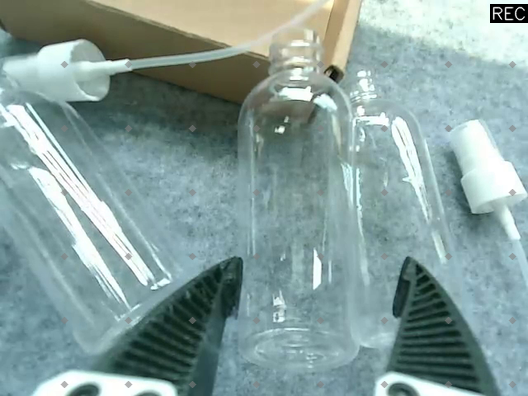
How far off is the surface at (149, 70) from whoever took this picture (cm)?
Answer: 16.7 cm.
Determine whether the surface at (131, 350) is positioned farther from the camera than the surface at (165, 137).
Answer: No.
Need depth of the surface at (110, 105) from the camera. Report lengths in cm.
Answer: 16.0 cm.
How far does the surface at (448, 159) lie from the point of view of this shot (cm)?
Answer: 17.2 cm.
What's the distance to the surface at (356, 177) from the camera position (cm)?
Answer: 16.5 cm.
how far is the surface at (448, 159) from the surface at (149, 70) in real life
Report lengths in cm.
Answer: 14.2 cm.
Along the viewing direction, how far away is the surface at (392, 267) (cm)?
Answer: 15.4 cm.
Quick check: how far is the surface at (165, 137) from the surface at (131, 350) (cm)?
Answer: 9.6 cm.
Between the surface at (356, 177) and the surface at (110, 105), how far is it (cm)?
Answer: 11.1 cm.
